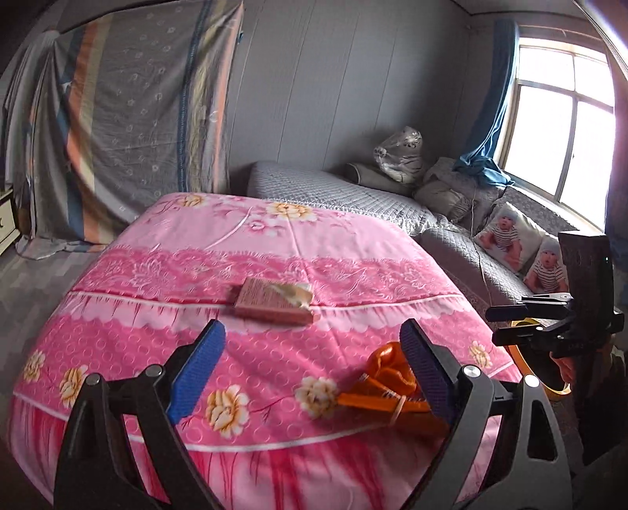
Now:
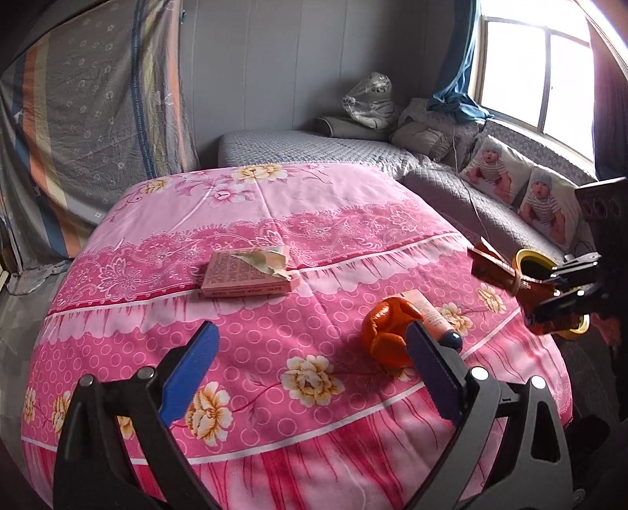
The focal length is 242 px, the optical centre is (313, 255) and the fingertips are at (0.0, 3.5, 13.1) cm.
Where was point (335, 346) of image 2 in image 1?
[343, 374]
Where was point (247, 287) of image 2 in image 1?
[275, 313]
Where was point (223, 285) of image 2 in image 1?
[254, 307]
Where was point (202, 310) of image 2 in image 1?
[232, 324]
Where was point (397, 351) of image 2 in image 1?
[395, 383]
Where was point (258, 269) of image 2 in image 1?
[287, 300]
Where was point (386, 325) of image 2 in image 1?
[389, 362]
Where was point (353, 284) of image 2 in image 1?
[364, 327]
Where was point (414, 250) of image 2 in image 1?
[419, 305]
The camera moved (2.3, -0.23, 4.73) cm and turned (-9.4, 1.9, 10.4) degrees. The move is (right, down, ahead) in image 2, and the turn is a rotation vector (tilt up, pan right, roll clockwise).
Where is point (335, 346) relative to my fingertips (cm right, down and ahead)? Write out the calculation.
Match in image 1: (343, 374)
Lens distortion: too large to triangulate
Estimated depth ≈ 21.0 cm
Right of the camera ≈ 2.0 cm
Down from the camera ≈ 8.4 cm
Offset = (right, down, depth) - fingertips = (2.0, 8.4, 21.0) - (0.0, 3.5, 13.1) = (2.0, 4.9, 7.9) cm
Between the fingers? no
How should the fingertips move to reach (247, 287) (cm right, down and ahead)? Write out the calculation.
Match in image 1: (275, 313)
Lens distortion: too large to triangulate
Estimated depth ≈ 24.3 cm
Right of the camera ≈ -6.9 cm
Down from the camera ≈ 3.4 cm
Offset = (right, down, depth) - fingertips = (-6.9, 3.4, 24.3) - (0.0, 3.5, 13.1) = (-6.9, -0.1, 11.2) cm
Between the fingers? no
